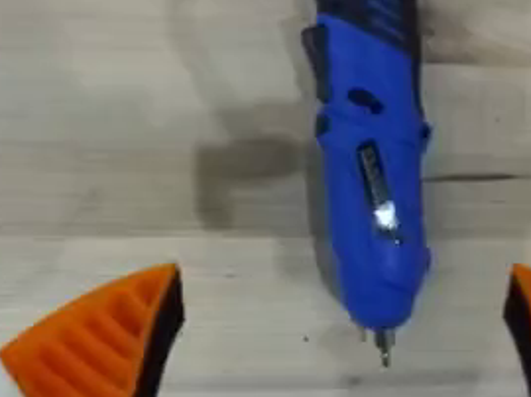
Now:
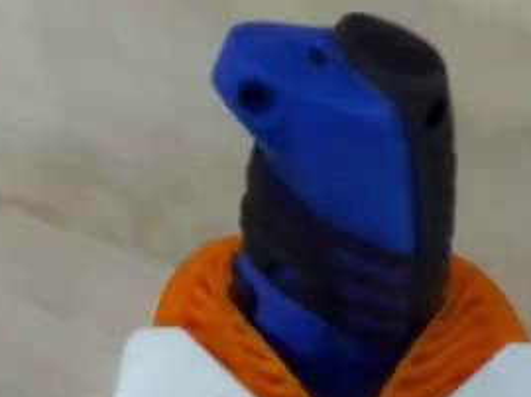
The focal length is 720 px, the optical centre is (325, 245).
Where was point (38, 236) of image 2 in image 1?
out of view
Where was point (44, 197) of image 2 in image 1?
out of view
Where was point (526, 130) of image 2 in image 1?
out of view
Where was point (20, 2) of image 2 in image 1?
out of view
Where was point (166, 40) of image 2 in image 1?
out of view
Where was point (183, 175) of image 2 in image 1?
out of view
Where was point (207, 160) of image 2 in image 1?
out of view
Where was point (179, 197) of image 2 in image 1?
out of view
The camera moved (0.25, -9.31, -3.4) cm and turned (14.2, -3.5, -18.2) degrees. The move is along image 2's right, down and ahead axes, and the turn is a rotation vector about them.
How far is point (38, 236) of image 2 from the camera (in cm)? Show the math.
In image 1: out of view, so can't triangulate
Estimated depth: about 36.8 cm
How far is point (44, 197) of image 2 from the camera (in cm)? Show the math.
In image 1: out of view, so can't triangulate
Estimated depth: about 36.7 cm
